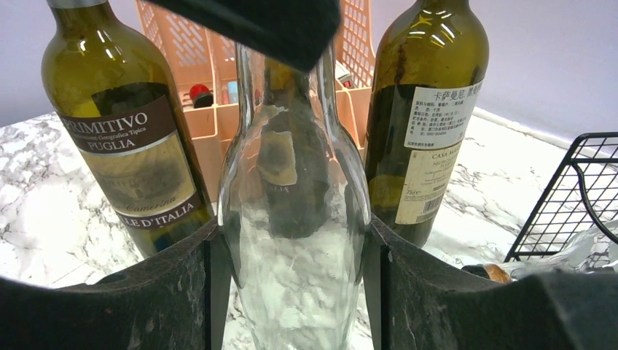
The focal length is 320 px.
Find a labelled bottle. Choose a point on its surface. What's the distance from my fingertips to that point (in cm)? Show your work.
Where the fingertips would meet: pixel (299, 217), depth ≈ 14.9 cm
Labelled bottle: pixel (108, 80), depth ≈ 18.0 cm
Forward = object depth - fingertip depth = 18.0 - 14.9 = 3.1 cm
Right of the fingertips ≈ -11.1 cm
Down from the fingertips ≈ -7.4 cm
Straight-line distance = √(forward² + right² + down²) = √(3.1² + (-11.1)² + (-7.4)²) = 13.7 cm
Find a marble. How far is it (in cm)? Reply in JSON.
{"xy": [67, 244], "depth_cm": 32.6}
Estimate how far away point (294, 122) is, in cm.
9.9
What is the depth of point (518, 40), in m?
0.459
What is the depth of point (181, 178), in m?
0.239
